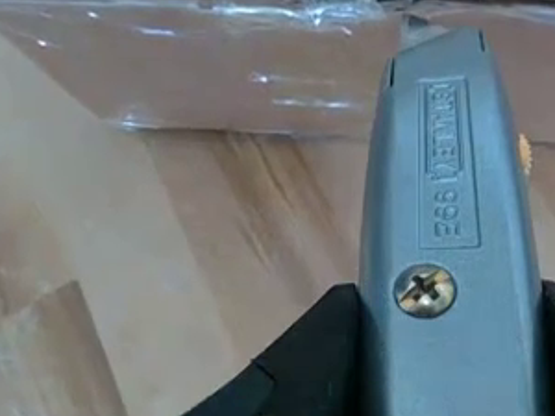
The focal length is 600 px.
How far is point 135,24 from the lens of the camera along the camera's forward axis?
0.620ft

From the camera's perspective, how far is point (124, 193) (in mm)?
269

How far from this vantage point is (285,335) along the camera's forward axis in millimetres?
84

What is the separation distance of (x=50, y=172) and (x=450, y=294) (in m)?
0.230

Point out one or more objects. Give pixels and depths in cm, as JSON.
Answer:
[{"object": "grey utility knife", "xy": [446, 230], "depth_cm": 9.6}]

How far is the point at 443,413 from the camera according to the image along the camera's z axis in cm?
8.0

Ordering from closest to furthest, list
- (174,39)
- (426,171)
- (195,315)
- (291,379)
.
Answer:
(291,379) < (426,171) < (174,39) < (195,315)

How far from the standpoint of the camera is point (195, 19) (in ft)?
0.589

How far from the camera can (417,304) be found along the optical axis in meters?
0.090

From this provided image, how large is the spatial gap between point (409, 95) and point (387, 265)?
3.8 centimetres

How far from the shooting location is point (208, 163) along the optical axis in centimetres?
26.4

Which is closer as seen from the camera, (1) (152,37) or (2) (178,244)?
(1) (152,37)

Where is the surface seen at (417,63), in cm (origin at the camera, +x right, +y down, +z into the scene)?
(2.9, -3.0, 12.1)

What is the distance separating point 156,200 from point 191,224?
0.020m

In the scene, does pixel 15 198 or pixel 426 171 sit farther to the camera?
pixel 15 198

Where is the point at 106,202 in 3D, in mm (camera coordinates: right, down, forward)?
(-70, -2, 270)

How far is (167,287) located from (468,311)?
17.9cm

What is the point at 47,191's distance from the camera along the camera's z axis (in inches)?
10.99
